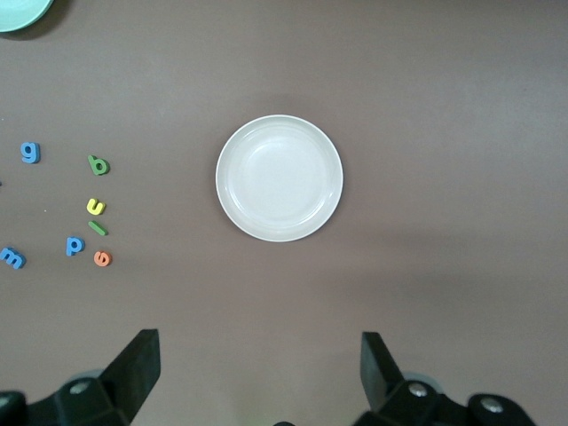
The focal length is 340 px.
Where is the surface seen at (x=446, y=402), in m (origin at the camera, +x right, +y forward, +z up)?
(0.049, 0.104, -0.058)

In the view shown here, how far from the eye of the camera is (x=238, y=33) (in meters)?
0.518

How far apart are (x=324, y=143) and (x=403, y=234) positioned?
0.672 ft

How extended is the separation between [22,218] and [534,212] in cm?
86.3

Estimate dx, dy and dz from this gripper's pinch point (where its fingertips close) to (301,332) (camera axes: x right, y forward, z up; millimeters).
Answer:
(38, 450, -151)

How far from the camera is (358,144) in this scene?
55.0cm

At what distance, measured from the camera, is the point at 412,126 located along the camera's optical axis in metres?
0.544

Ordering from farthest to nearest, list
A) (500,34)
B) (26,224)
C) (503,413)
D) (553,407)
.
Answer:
(553,407) > (26,224) > (500,34) > (503,413)

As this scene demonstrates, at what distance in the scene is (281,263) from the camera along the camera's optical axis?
1.935 feet

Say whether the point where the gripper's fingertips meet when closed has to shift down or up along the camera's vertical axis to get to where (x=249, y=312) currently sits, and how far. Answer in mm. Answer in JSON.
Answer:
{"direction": "down", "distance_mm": 115}

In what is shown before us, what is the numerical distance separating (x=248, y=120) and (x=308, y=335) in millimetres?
385

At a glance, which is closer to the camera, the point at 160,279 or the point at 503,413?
the point at 503,413

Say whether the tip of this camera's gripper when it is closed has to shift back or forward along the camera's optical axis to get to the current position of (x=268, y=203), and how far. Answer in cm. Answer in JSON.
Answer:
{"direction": "forward", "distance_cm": 40.0}

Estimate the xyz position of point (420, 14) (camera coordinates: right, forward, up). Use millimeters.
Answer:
(202, 512, 301)

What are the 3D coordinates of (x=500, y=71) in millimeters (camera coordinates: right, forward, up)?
(332, 526, 221)

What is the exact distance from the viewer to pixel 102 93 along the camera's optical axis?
53.6 cm

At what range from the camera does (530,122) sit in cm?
54.0

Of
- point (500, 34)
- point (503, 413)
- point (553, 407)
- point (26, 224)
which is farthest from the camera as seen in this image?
point (553, 407)

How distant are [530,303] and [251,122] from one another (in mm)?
572

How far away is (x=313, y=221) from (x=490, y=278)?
32.6 cm

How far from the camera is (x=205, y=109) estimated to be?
0.541 meters

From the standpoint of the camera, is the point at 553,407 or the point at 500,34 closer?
the point at 500,34

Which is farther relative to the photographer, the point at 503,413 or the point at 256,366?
the point at 256,366

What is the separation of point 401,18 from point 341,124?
17.9 centimetres

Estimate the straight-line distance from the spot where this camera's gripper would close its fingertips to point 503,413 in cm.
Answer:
10.0

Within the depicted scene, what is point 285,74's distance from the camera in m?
0.529

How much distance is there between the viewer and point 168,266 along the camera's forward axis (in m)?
0.593
